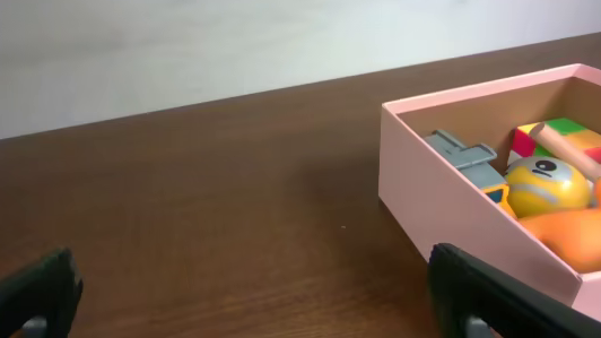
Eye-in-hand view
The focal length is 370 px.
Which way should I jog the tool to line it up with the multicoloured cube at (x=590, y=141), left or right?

Right

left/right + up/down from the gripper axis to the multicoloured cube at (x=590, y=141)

0.282 m to the right; 0.068 m down

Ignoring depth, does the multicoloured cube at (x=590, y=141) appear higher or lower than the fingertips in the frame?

Higher

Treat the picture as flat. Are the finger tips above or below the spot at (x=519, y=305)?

Above

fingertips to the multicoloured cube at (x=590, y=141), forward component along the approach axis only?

~0.203 m

